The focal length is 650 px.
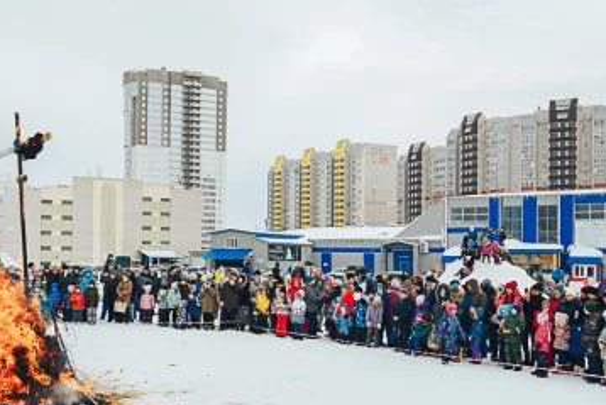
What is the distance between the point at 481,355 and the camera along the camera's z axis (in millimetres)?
15106

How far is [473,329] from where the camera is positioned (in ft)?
49.7

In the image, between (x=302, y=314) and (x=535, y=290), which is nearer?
(x=535, y=290)

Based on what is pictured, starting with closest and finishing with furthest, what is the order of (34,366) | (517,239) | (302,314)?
(34,366), (302,314), (517,239)

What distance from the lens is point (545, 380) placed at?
517 inches

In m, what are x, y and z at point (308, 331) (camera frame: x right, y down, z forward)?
(0.17, 3.87, 19.20)

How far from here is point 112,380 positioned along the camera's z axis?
12172 mm

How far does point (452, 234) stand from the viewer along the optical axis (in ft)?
177

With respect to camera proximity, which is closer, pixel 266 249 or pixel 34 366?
pixel 34 366

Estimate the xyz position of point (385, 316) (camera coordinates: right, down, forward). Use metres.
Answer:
(2.14, 3.00, 17.10)

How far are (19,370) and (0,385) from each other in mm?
363

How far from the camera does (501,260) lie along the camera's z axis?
86.8 feet

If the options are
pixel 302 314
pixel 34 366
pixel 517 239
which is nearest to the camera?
pixel 34 366

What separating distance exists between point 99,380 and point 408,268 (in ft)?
152

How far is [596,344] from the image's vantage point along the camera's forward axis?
13.2 m

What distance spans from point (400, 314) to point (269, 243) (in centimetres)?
4473

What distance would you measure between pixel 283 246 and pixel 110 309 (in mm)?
40492

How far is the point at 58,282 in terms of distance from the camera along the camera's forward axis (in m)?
22.0

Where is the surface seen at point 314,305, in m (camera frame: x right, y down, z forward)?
(0.31, 3.06, 18.97)

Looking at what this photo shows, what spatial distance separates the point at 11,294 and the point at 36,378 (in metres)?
1.43

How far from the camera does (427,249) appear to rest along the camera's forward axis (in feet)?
180

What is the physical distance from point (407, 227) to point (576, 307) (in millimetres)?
44809
